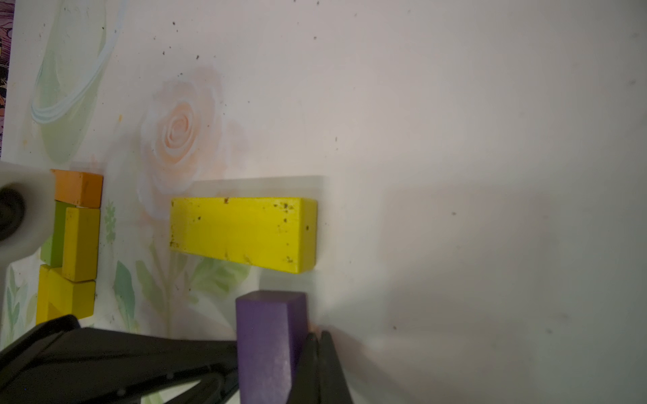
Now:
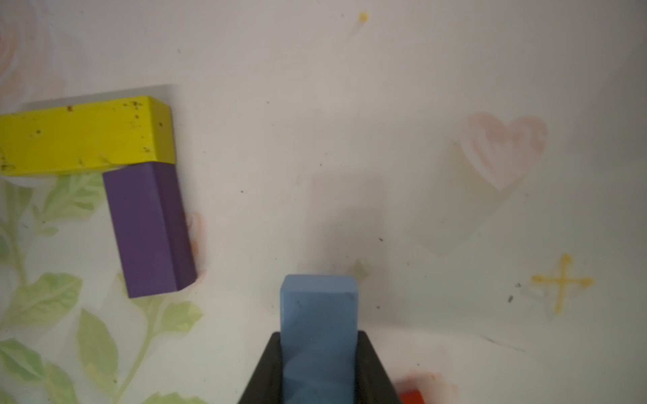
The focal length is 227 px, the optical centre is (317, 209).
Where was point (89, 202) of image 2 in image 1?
[226, 284]
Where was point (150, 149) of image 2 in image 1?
[293, 260]
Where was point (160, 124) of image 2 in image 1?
[306, 228]
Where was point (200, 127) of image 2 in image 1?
[349, 231]
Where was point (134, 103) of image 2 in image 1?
[285, 205]
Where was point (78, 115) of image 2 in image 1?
[232, 209]
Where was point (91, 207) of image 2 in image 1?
[226, 289]
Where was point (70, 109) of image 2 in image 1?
[226, 201]
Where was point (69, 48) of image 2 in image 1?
[234, 135]
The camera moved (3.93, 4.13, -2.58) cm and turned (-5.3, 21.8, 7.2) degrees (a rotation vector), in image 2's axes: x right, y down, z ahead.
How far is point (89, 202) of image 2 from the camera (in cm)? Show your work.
In image 1: (226, 284)
Lens distortion: small
With the camera's turn undone = (226, 284) rotated by (5.3, -21.8, -7.2) degrees = (119, 297)
Disparity in y = 297 - 202 = 95 px
Pixels from centre = 297 - 209 = 88 px
Depth = (focal length * move down - pixels from centre * move ahead) / disparity = (227 * 4.13 - 88 * (-2.58)) / 95 = (937.51 - (-227.04)) / 95 = 1164.55 / 95 = 12.3 cm
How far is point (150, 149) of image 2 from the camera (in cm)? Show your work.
In image 1: (293, 260)
Lens distortion: small
With the camera's turn undone = (293, 260) rotated by (5.3, -21.8, -7.2) degrees = (205, 251)
Disparity in y = 251 - 149 = 102 px
Pixels from centre = 251 - 209 = 42 px
Depth = (focal length * move down - pixels from centre * move ahead) / disparity = (227 * 4.13 - 42 * (-2.58)) / 102 = (937.51 - (-108.36)) / 102 = 1045.87 / 102 = 10.3 cm
